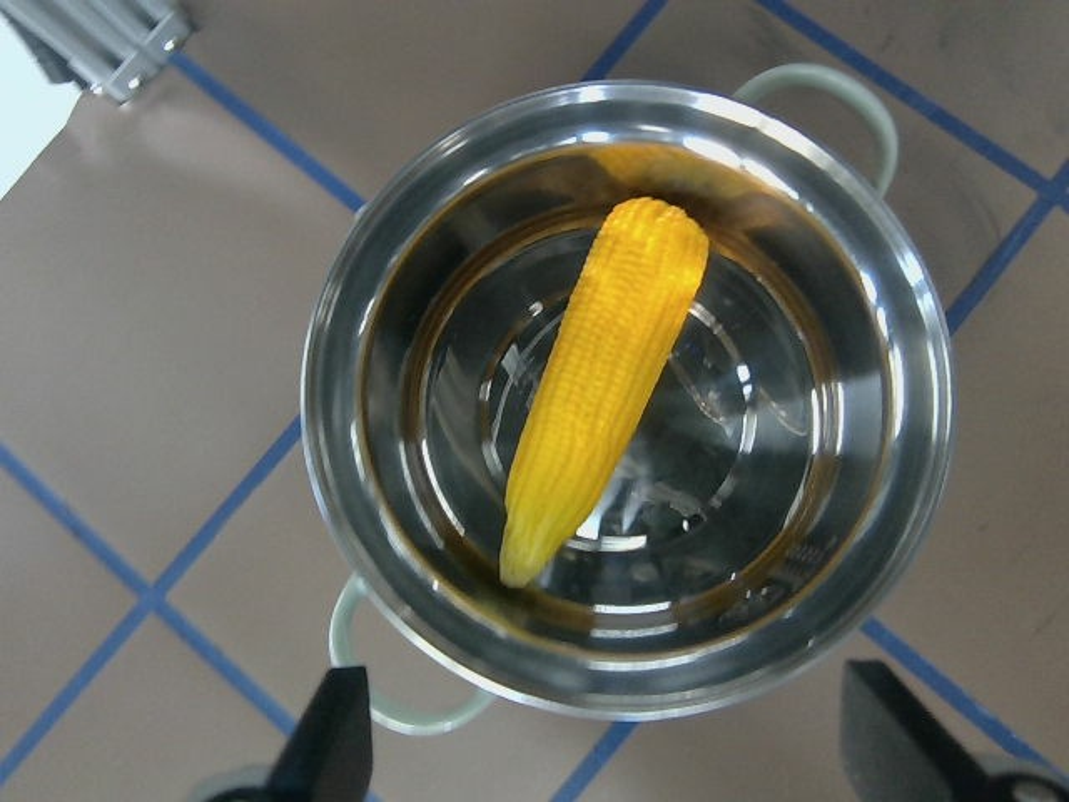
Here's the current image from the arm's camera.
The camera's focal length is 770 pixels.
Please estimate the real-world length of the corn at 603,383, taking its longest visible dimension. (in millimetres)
Looks like 178 mm.
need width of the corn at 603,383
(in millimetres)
The corn at 603,383: about 46 mm.
